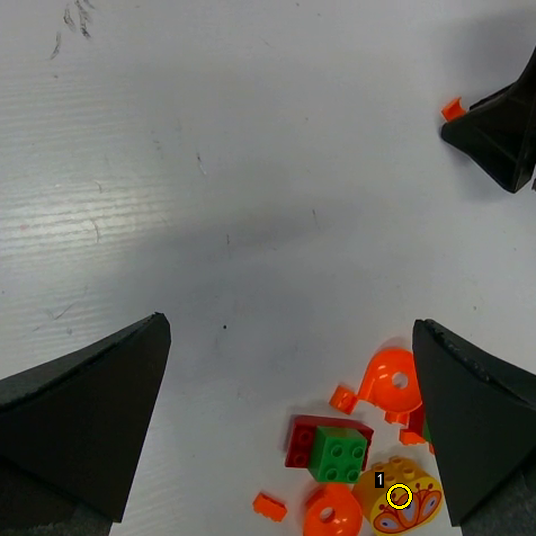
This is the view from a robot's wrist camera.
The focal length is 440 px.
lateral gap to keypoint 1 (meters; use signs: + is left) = -0.07
